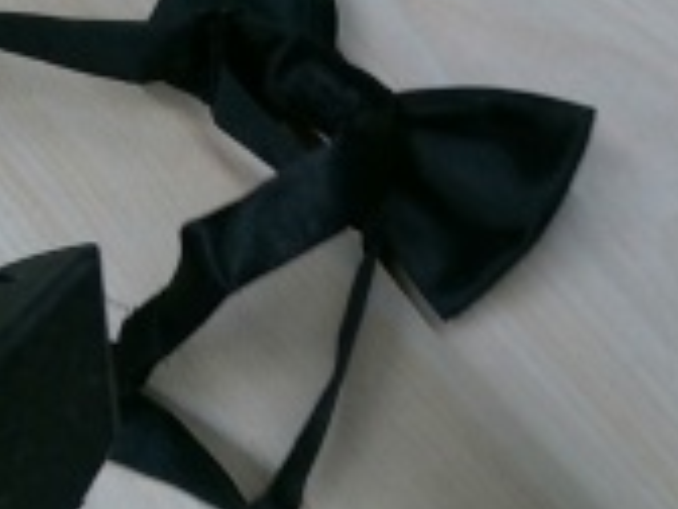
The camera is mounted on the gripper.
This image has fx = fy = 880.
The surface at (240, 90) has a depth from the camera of 18.5 centimetres.
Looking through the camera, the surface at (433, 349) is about 17.5 centimetres away.
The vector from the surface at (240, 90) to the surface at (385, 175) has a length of 4.0 centimetres.
